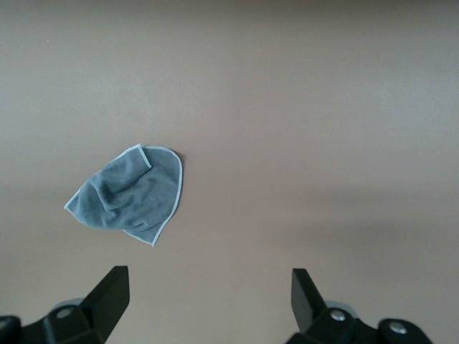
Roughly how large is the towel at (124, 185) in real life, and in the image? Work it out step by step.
Real span ≈ 18.6 cm
Endpoints: (91, 176), (178, 202)
Span in pixels = √((178 − 91)² + (202 − 176)²) = 91 px
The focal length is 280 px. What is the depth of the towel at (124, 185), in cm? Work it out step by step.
Distance = focal length × real span / span in pixels = 280 × 18.6 / 91 = 57.2 cm
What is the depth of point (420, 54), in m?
0.527
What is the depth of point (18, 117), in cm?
57.8
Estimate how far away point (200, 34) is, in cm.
54.0
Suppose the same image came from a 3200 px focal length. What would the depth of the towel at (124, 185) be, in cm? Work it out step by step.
Distance = focal length × real span / span in pixels = 3200 × 18.6 / 91 = 654.1 cm
